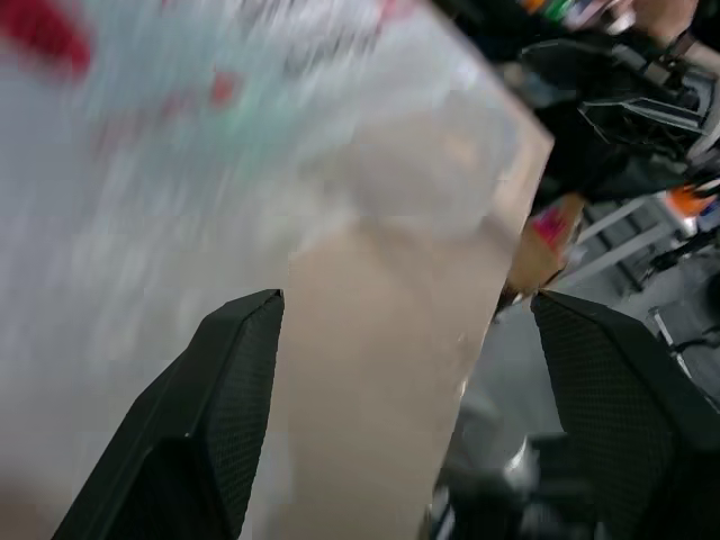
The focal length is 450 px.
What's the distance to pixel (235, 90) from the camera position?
23.6 cm, roughly.
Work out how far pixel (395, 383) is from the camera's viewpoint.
It's roughly 21.3 cm from the lens.
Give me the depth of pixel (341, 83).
That's 30.5 cm.
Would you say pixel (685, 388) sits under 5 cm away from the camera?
no
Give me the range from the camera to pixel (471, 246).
Approximately 31.9 cm.
